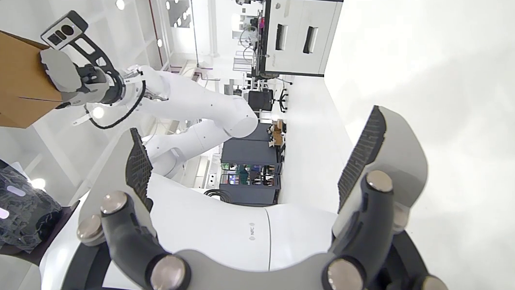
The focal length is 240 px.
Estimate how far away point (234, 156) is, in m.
5.10
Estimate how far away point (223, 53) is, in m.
6.58
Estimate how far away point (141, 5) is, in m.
5.78
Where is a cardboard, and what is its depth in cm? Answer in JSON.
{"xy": [6, 87], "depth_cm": 23.9}
